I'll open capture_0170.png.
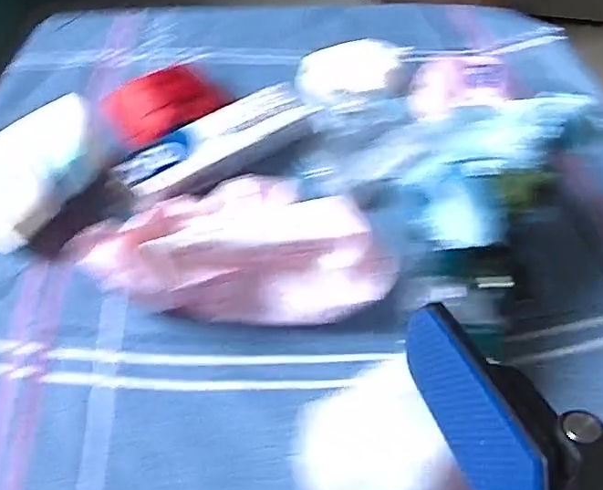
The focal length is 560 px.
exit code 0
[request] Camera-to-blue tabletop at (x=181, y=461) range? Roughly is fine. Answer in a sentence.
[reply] I'd estimate 22 centimeters.
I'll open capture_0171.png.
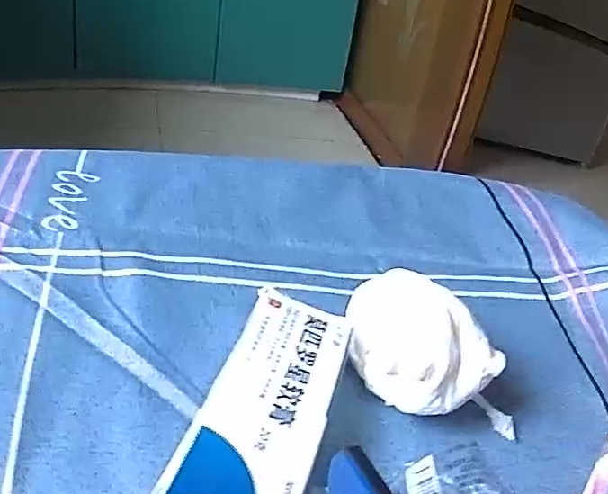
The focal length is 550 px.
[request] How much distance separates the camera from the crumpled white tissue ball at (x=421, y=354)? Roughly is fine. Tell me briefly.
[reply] About 20 centimeters from the camera.
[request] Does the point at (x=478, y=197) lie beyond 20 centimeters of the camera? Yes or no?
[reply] Yes.
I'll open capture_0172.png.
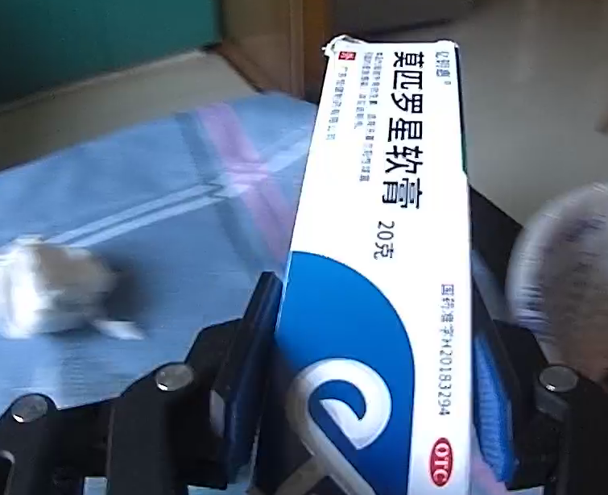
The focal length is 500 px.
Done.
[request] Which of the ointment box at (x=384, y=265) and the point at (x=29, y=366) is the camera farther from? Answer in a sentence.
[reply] The point at (x=29, y=366) is farther.
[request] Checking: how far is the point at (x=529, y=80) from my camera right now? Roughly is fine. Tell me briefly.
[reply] Depth: 154 centimeters.
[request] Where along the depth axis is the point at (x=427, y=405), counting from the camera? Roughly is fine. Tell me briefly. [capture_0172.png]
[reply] 9 centimeters.
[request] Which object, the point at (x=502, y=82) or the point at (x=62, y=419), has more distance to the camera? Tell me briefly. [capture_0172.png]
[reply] Probably the point at (x=502, y=82).
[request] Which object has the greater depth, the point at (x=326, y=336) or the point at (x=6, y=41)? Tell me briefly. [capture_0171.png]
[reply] Probably the point at (x=6, y=41).
